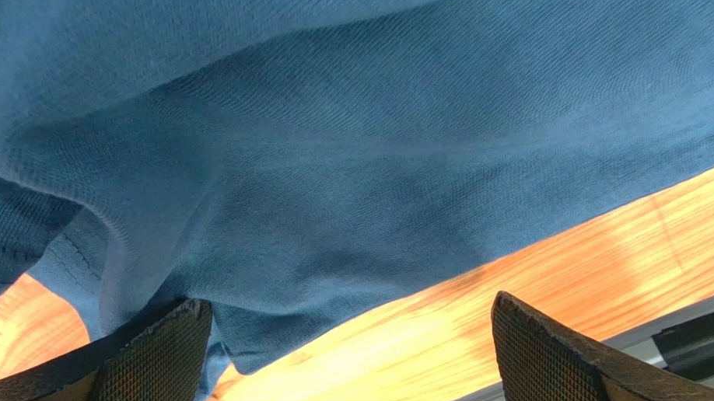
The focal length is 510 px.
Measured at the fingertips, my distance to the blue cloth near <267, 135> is 61mm.
